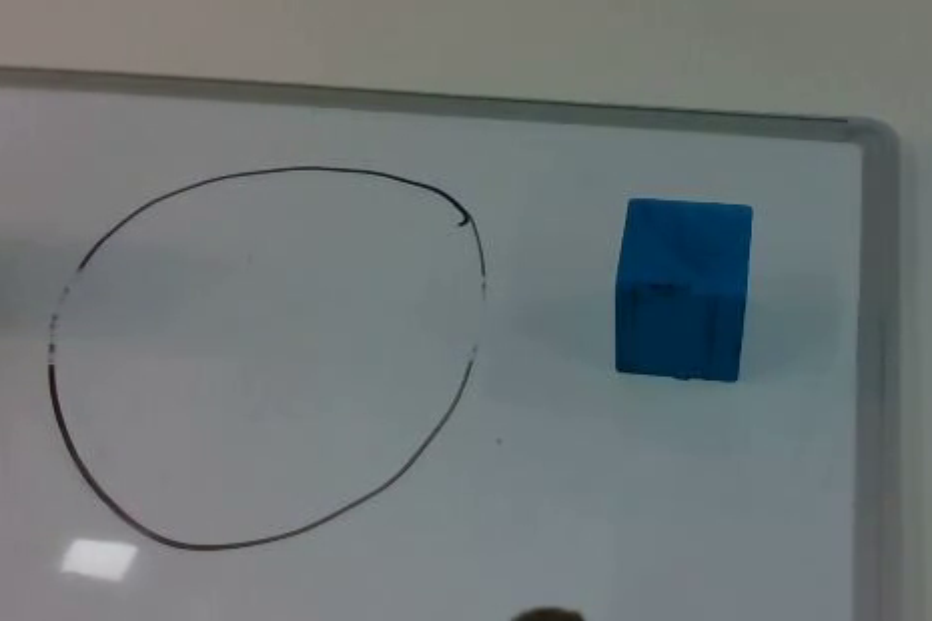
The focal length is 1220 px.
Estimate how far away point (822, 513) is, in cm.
43.9
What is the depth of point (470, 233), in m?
0.540
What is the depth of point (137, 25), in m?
0.658
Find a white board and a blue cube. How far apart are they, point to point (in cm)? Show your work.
White board: at (253, 353), depth ~ 49.6 cm
Blue cube: at (686, 251), depth ~ 45.6 cm
Offset across the image ~ 17.8 cm
Depth offset = 49.6 - 45.6 = 4.0 cm
Distance = sqrt(offset across the image**2 + depth offset**2) = sqrt(17.8**2 + 4.0**2) = 18.2 cm
